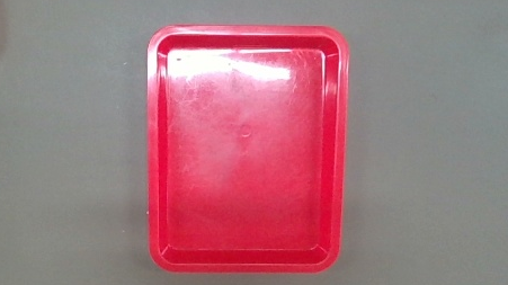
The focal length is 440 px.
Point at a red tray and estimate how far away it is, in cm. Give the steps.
Location: (247, 99)
Edge pixels: (247, 26), (247, 270)
Span in pixels = 270 - 26 = 244 px
True span: about 32.6 cm
Distance from the camera = focal length * true span / span in pixels = 440 * 32.6 / 244 = 58.8 cm
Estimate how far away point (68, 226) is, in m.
0.624
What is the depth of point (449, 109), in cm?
60.2
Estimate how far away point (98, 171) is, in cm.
61.4
